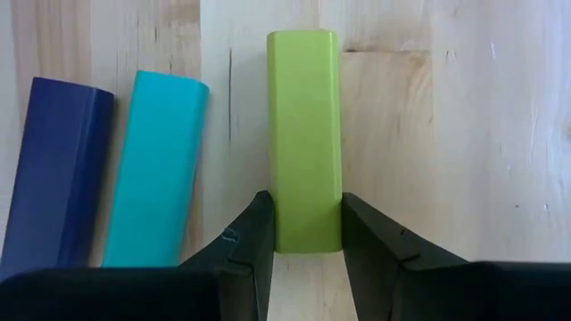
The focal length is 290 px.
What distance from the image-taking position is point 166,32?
107mm

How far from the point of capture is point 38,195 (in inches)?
3.68

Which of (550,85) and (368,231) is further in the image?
(550,85)

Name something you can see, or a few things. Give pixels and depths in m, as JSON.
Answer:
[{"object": "adjacent cyan block", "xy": [157, 169], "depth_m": 0.094}, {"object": "yellow-green block", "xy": [304, 134], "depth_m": 0.092}]

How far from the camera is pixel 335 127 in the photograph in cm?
9.3

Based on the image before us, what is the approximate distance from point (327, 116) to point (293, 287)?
65 millimetres

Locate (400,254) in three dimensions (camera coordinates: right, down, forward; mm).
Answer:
(25, 21, 63)

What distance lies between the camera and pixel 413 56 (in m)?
0.107

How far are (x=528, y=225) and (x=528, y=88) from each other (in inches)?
2.01

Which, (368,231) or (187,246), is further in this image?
(187,246)

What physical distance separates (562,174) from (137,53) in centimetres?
16.5

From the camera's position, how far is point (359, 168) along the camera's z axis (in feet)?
0.353

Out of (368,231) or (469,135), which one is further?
(469,135)

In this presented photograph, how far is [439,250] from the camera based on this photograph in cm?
6.6

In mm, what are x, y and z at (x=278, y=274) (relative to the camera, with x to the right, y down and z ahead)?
(-2, 43, 108)

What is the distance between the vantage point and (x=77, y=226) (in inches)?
3.79

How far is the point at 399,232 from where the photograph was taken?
74 mm

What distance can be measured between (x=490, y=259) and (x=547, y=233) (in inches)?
0.89
